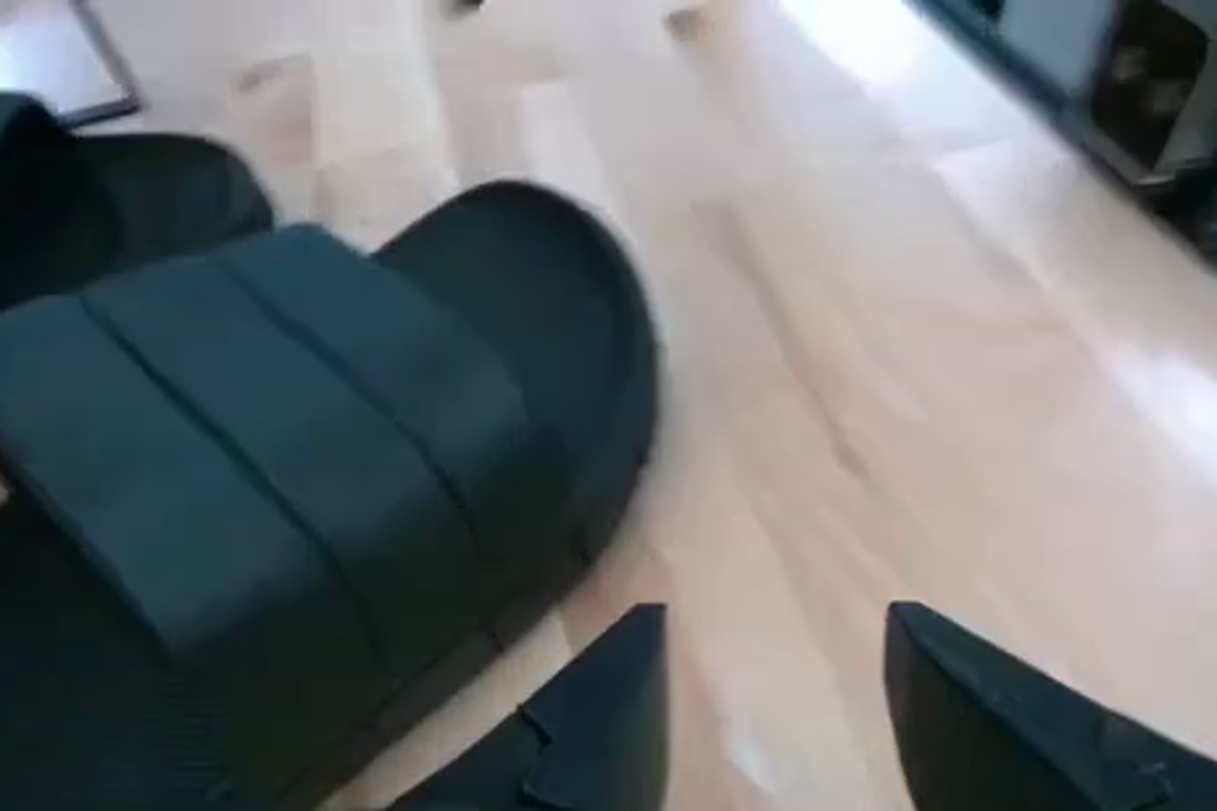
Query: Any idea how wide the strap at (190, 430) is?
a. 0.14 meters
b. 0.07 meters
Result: b.
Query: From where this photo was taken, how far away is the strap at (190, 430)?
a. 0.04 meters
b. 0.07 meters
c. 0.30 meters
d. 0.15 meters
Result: d.
